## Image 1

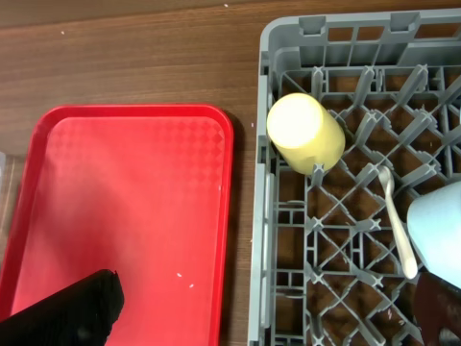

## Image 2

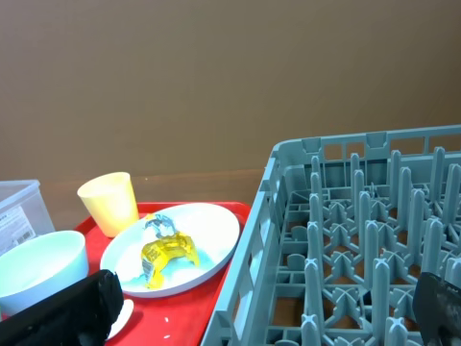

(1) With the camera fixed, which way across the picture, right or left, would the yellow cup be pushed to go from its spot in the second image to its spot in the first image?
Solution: right
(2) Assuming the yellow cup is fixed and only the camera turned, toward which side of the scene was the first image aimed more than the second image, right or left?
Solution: left
